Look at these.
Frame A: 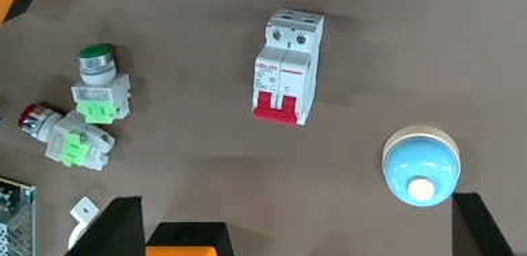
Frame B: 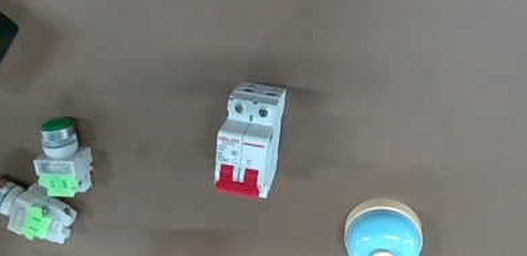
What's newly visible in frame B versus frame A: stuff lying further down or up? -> up
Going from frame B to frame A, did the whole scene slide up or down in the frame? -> up
